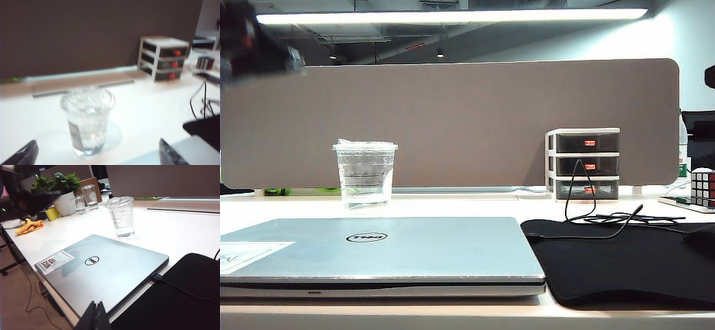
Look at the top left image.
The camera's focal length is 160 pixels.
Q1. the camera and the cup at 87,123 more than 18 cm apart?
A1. yes

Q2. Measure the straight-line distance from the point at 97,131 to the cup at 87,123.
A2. 3.2 cm

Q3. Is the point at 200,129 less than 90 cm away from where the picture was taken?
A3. yes

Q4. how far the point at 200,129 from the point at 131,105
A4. 18.9 cm

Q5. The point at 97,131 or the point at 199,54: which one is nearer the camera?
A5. the point at 97,131

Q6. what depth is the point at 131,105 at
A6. 48.0 cm

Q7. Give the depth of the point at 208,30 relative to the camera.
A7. 109.8 cm

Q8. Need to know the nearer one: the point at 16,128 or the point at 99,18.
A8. the point at 16,128

